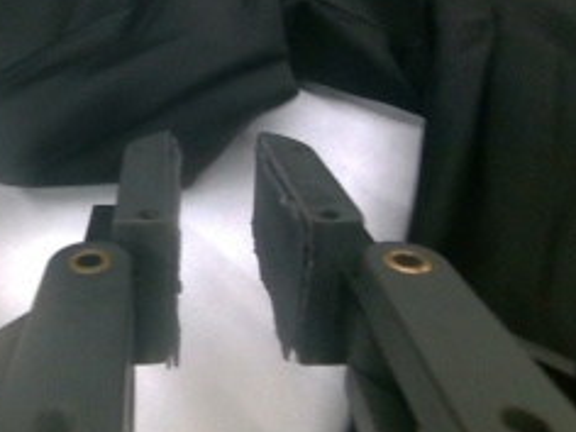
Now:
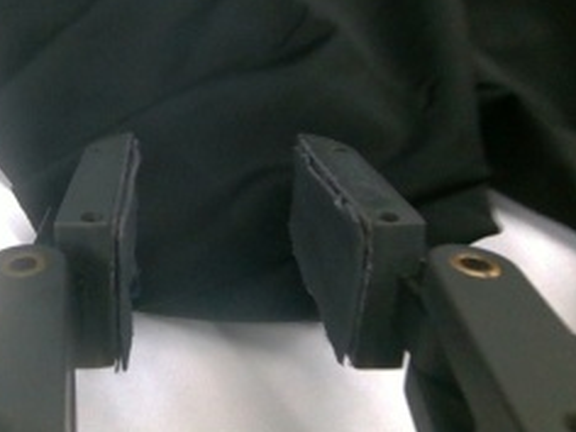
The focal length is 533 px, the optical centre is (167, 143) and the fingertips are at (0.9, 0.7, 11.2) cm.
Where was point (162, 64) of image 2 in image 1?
[52, 29]
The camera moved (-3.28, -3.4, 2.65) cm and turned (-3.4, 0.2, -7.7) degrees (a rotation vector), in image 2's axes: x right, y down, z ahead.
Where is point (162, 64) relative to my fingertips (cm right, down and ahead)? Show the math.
In image 1: (52, 29)
Lens distortion: small
With the camera's turn undone = (52, 29) rotated by (3.4, -0.2, 7.7) degrees = (67, -19)
Shift in x = 67 − 162 = -95 px
Pixels from centre = 67 − 167 = -100 px
Depth = (focal length × move right − pixels from centre × move ahead) / shift = (533 × (-3.28) − (-100) × 2.65) / (-95) = (-1748.24 − (-265)) / (-95) = -1483.24 / (-95) = 15.6 cm
Right of the camera = (x − centre x) × depth / focal length = (162 − 167) × 15.6 / 533 = -0.1 cm
Down from the camera = (y − centre y) × depth / focal length = (64 − 143) × 15.6 / 533 = -2.3 cm
Offset = (right, down, depth) − fingertips = (-0.1, -2.3, 15.6) − (0.9, 0.7, 11.2) = (-1.0, -3.0, 4.4) cm
If I closed now, would that point be between the fingertips? no
